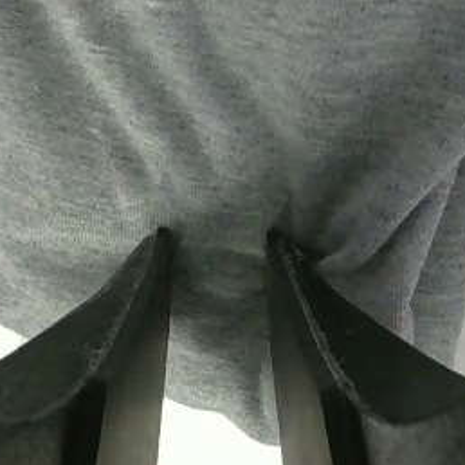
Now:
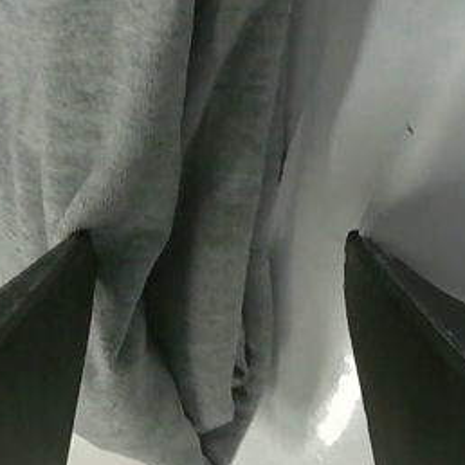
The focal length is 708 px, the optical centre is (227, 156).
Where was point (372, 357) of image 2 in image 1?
on the gripper
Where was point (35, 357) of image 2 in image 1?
on the gripper
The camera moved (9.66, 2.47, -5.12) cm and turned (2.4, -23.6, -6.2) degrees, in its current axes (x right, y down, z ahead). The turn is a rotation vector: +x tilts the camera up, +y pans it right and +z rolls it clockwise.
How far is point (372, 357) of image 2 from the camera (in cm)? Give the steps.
Match in image 1: it moves with the camera, so can't triangulate
Depth ≈ 12.6 cm
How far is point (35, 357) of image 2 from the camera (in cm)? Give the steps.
Match in image 1: it moves with the camera, so can't triangulate
Depth ≈ 10.4 cm
